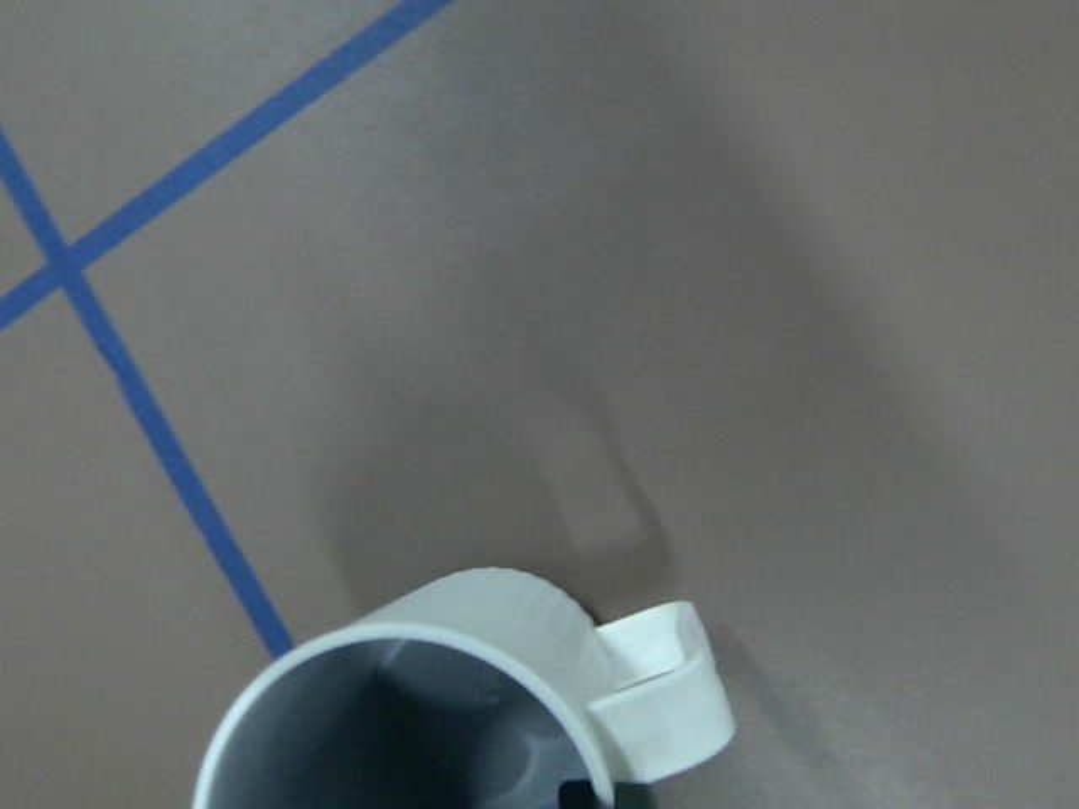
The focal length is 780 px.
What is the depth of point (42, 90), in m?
0.29
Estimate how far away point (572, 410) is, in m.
0.26
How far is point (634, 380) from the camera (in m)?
0.26
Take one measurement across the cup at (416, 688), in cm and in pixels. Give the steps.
Real size ≈ 11.0 cm
Endpoints: (246, 688), (722, 688)
Size in the image = 722 − 246 = 476 px
